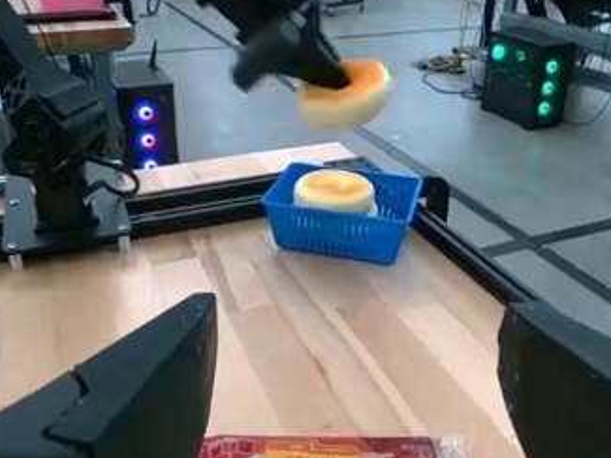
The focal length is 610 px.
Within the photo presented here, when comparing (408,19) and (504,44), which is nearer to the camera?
(504,44)

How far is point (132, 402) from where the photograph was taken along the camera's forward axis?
2.62 inches

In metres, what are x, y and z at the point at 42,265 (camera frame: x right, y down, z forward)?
(-0.269, 0.037, 0.622)

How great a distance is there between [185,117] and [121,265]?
2.949 m

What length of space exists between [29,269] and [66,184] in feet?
0.306

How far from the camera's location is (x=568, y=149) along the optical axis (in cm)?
321.9

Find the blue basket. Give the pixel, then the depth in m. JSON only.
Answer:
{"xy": [346, 222], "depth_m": 0.611}

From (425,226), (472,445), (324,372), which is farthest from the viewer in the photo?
(425,226)

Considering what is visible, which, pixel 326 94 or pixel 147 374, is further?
pixel 326 94

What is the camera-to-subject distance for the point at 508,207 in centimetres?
261.9

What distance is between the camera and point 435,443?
42.1 cm

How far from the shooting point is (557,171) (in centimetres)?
294.8

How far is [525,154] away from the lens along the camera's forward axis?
3.135 metres

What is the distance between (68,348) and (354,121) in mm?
305

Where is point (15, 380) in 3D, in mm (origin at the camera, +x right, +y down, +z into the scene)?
(-225, 117, 473)

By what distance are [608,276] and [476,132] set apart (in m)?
1.452

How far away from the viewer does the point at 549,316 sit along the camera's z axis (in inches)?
3.72

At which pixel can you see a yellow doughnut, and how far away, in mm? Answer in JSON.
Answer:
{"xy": [344, 96], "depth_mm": 504}

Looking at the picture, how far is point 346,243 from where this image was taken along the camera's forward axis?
0.625 meters
